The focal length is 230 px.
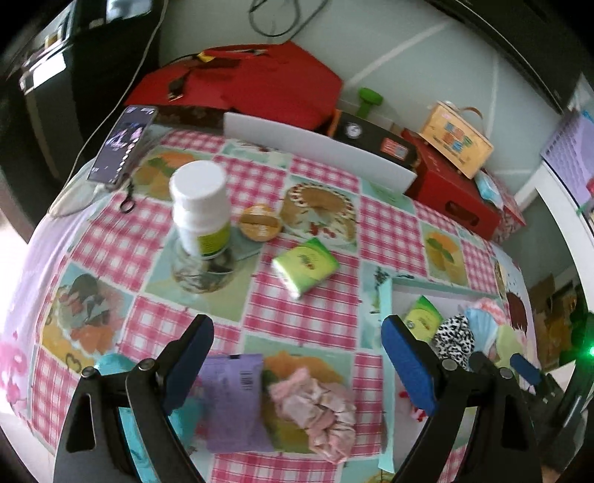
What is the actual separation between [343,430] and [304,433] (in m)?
0.040

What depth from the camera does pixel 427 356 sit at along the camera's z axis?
0.075 m

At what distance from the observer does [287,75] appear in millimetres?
350

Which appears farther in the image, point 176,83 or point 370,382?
point 176,83

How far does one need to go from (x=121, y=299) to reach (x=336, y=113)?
45.0cm

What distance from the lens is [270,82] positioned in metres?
0.326

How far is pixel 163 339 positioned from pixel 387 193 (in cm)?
41.7

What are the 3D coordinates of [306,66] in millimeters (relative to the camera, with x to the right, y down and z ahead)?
(26, -456, 410)

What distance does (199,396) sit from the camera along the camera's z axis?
17.2cm

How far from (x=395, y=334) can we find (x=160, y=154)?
16.17 inches

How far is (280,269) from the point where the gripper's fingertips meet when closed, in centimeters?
11.3

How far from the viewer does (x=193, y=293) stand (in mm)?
225

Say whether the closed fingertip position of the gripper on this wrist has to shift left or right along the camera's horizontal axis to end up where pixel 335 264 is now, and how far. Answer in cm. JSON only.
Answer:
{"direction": "right", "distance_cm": 4.5}

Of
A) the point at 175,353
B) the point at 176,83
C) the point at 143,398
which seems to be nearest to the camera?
the point at 143,398

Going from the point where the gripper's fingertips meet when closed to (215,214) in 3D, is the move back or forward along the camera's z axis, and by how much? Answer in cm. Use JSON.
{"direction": "forward", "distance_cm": 6.3}

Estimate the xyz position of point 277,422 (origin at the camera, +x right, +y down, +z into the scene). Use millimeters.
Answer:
(-17, 160, 176)

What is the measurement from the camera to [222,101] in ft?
1.235

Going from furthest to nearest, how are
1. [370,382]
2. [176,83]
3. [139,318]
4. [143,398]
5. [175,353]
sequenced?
[176,83] → [370,382] → [139,318] → [175,353] → [143,398]

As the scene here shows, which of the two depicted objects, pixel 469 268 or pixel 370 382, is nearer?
pixel 370 382

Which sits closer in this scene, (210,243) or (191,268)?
(210,243)

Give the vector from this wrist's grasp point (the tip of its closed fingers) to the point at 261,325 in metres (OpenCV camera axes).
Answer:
(-0.035, 0.036, 0.094)

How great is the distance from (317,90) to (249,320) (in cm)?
44.6

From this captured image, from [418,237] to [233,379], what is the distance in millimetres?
354

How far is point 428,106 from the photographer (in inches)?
19.92

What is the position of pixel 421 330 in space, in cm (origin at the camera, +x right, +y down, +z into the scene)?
(14.9, 8.9, 23.2)

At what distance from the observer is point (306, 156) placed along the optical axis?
1.387ft

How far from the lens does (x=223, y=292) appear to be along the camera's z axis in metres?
0.235
